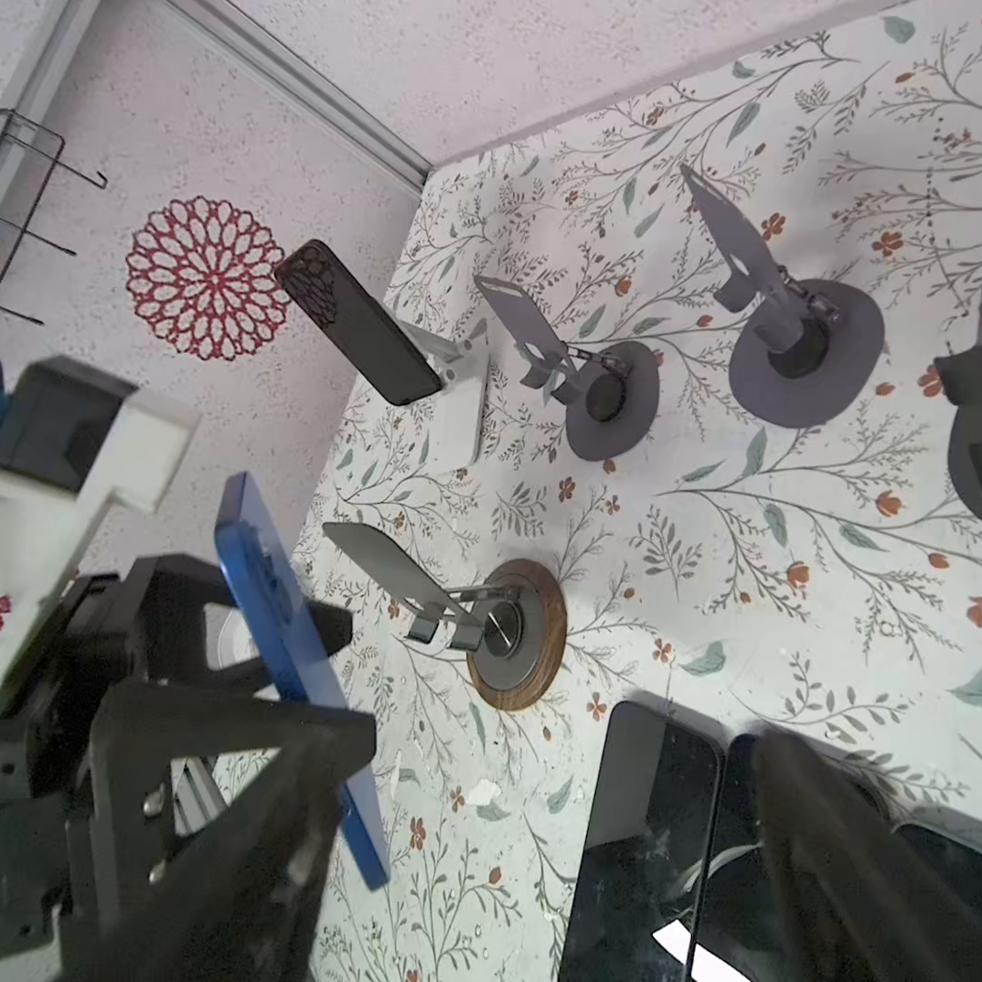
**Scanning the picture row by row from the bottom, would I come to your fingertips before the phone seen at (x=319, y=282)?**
yes

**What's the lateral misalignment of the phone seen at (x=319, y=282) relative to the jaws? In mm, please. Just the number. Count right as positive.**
-180

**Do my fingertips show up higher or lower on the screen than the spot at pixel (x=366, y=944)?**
higher

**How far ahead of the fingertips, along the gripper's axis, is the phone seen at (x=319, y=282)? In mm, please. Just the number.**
407

